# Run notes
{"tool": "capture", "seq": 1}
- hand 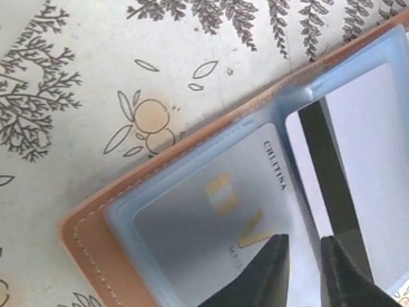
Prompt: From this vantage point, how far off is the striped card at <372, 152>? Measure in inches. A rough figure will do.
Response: 7 inches

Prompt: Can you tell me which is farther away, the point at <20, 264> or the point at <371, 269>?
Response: the point at <371, 269>

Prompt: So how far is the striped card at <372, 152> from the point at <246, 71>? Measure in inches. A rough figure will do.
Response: 2 inches

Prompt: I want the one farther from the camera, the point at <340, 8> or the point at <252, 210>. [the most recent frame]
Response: the point at <340, 8>

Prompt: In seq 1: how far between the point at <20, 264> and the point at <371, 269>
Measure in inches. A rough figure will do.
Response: 5 inches

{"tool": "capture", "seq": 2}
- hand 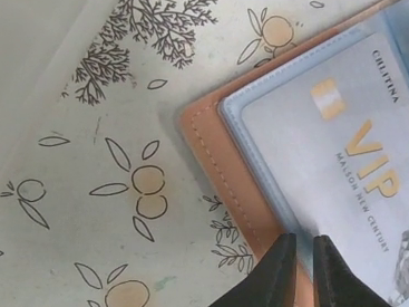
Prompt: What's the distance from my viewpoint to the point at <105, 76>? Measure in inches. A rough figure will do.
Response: 6 inches

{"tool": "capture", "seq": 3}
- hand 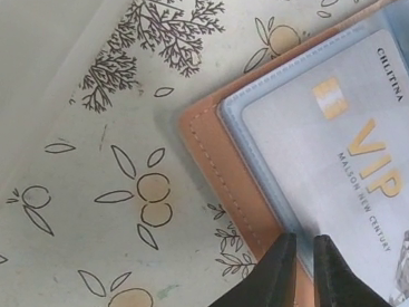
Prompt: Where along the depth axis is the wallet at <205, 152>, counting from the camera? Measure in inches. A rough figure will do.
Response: 6 inches

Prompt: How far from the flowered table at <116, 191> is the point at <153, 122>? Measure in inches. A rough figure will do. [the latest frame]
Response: 1 inch

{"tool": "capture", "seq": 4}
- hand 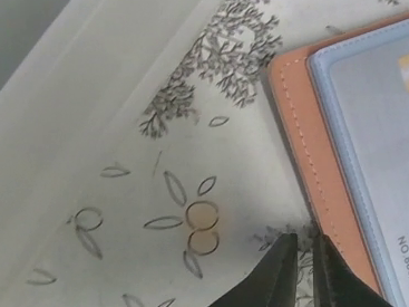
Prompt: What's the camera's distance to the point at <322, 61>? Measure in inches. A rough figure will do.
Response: 5 inches

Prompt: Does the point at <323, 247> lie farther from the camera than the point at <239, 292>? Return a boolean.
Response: true

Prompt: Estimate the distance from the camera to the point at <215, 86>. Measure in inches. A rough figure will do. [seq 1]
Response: 6 inches

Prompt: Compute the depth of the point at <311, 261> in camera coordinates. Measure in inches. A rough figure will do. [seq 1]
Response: 6 inches

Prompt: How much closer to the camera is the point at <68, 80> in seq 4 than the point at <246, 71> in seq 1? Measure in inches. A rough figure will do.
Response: 2 inches

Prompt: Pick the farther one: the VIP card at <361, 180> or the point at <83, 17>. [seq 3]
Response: the VIP card at <361, 180>

